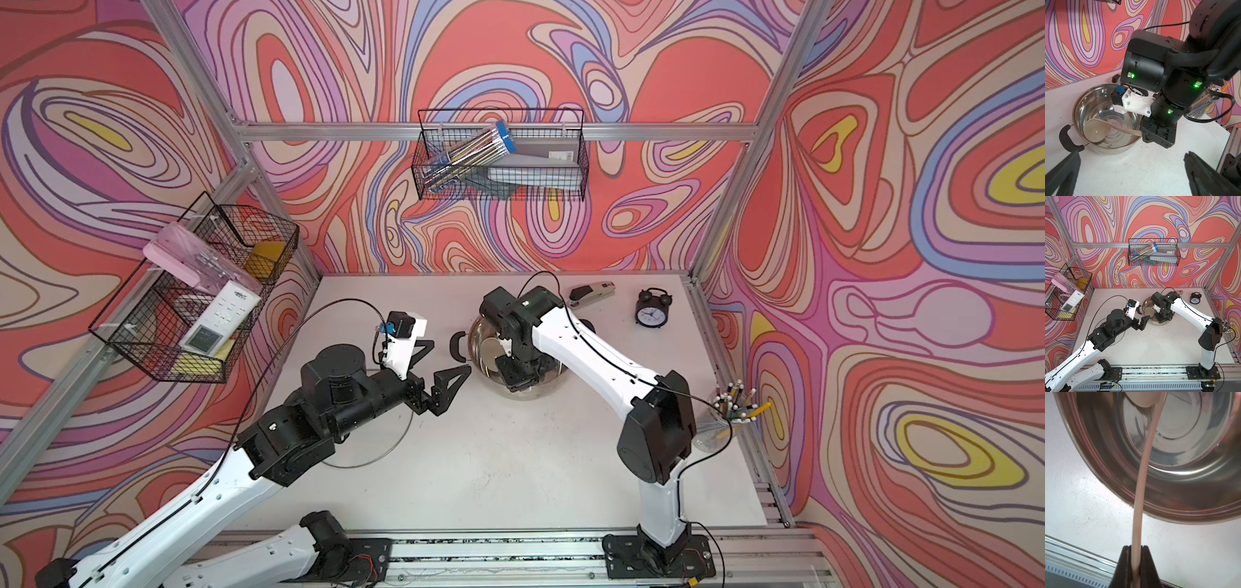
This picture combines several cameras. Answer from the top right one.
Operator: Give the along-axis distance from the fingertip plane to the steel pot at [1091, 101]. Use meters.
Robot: The forward distance from the fingertips along the gripper's axis to the steel pot at [1091, 101] is 0.313m.
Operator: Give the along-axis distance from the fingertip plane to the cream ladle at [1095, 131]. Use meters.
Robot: The forward distance from the fingertips along the gripper's axis to the cream ladle at [1095, 131] is 0.221m.
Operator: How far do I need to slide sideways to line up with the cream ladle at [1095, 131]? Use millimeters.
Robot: To be in line with the cream ladle at [1095, 131], the fingertips should slide 129mm left.
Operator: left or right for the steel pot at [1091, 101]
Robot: To bring the tool in line with the steel pot at [1091, 101], nudge it left.
